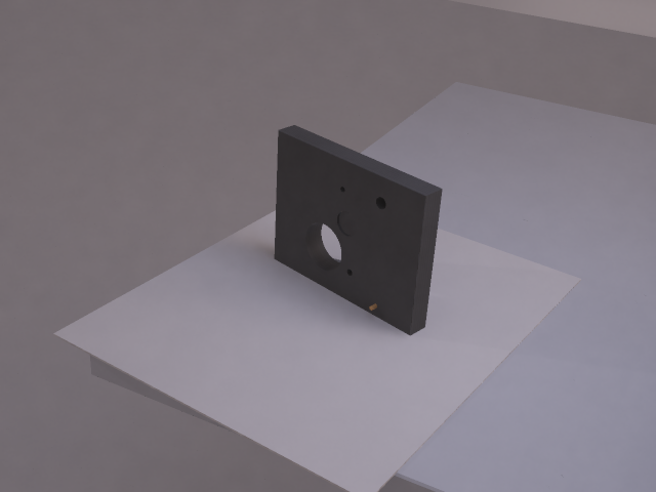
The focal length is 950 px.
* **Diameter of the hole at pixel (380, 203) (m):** 0.013
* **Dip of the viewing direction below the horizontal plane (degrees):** 29
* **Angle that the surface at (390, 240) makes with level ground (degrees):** 90
